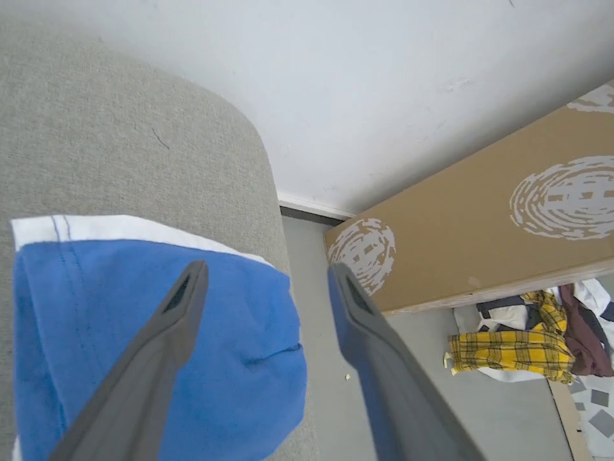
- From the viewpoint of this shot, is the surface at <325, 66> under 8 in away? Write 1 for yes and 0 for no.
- 0
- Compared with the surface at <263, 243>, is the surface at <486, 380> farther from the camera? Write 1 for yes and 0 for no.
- 1
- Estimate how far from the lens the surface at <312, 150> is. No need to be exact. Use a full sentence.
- From the look of it, the surface at <312, 150> is 24 in from the camera.
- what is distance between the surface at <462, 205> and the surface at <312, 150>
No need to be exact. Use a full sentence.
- The estimated distance from the surface at <312, 150> to the surface at <462, 205> is 12 in.
